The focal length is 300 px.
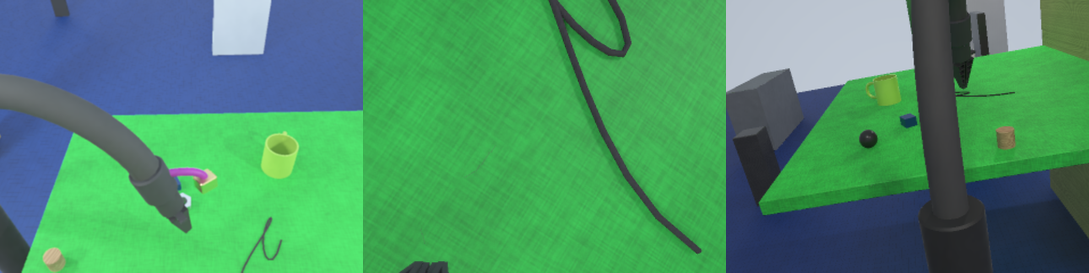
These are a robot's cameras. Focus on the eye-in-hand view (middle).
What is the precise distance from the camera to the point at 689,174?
0.209m

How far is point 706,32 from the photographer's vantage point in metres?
0.227

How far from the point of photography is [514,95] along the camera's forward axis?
0.179m

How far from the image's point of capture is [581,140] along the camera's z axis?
0.188 metres

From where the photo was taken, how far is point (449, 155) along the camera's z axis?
0.162m

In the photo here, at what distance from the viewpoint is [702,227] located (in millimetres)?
207

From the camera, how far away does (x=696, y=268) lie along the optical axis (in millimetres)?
202
